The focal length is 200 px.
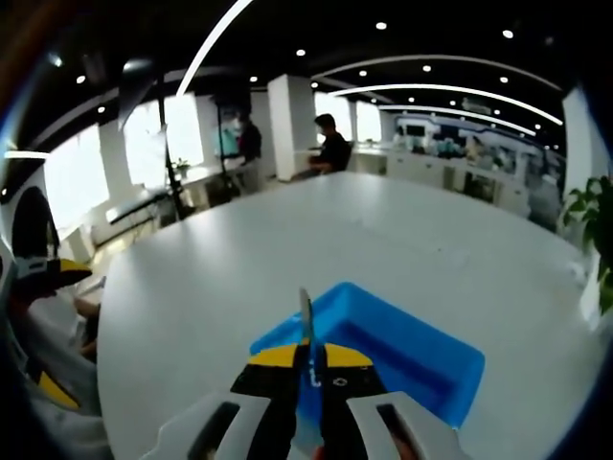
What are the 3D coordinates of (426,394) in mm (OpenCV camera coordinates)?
(110, 141, 128)

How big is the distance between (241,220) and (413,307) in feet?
1.517

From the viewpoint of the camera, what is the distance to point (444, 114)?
359.2 centimetres

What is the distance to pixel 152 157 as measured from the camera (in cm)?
59.2

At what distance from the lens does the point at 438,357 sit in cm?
13.8

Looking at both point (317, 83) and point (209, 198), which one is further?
point (317, 83)

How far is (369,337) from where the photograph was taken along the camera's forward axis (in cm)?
19.6

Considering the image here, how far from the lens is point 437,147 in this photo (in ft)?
11.631

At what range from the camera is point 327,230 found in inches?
17.42

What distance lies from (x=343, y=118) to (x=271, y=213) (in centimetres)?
521.0

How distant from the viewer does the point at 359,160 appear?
3.015m

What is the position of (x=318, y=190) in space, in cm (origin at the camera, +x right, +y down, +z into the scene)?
(3.5, -20.6, 75.0)

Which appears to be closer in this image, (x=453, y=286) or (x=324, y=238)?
(x=453, y=286)

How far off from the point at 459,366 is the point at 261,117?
15.759ft

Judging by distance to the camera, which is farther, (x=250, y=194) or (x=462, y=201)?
(x=250, y=194)

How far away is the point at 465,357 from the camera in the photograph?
0.115 metres

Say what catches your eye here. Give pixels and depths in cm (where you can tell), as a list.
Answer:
- container (412, 359): 16.0 cm
- tweezers (305, 317)

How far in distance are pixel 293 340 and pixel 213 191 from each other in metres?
2.631
